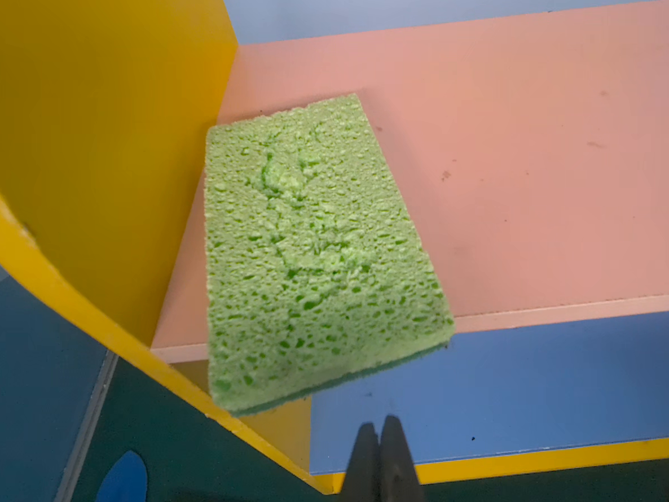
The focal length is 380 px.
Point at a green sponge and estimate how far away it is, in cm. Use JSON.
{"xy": [326, 300], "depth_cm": 11.2}
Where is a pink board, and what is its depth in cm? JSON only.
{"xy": [668, 153], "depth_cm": 17.0}
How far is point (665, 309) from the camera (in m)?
0.135
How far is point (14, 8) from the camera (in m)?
0.091
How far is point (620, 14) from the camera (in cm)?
24.5
